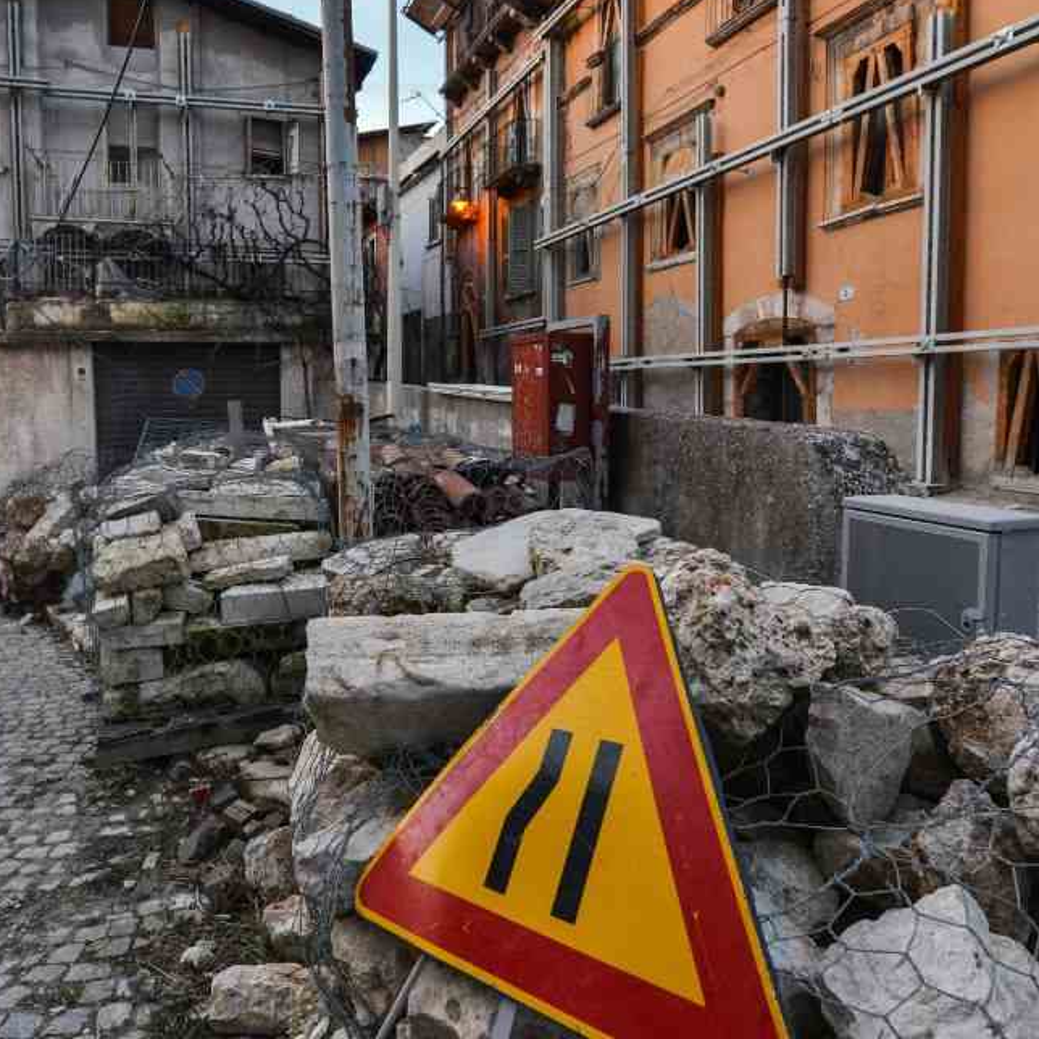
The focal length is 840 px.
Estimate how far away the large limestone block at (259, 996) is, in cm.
248.8
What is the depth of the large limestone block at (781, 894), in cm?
197.2
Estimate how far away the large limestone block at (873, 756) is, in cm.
210.4
